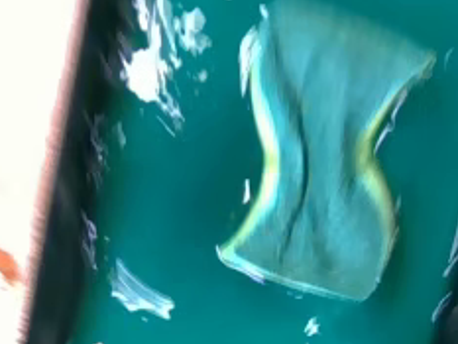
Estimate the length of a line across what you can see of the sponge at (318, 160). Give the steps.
True size ≈ 11.4 cm
Opposite edges: (291, 286), (351, 15)
Size in pixels = √((351 − 291)² + (286 − 15)²) = 278 px
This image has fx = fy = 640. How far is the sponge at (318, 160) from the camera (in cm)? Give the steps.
Distance = focal length × true size / size in pixels = 640 × 11.4 / 278 = 26.2 cm
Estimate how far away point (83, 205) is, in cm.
29.4
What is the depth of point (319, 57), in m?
0.256
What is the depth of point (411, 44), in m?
0.279
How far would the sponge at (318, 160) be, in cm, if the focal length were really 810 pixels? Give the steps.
Distance = focal length × true size / size in pixels = 810 × 11.4 / 278 = 33.2 cm
